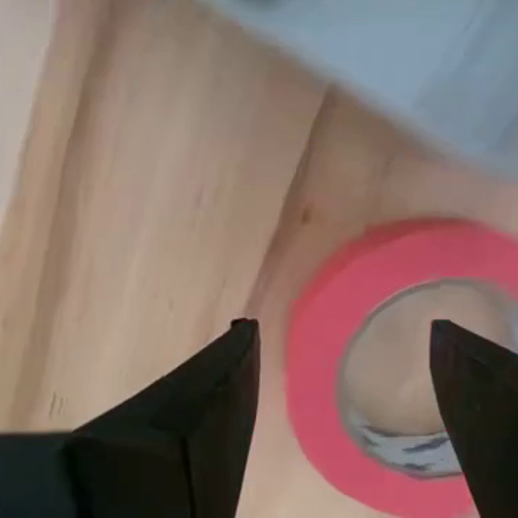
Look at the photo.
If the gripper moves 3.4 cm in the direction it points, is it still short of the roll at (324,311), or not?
yes
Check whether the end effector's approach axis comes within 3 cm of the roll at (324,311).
yes
